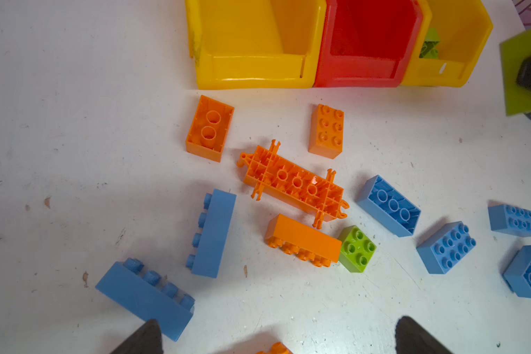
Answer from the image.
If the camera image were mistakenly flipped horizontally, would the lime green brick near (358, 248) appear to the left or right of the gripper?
Left

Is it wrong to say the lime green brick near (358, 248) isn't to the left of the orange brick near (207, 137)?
No

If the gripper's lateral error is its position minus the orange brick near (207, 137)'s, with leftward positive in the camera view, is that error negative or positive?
Negative

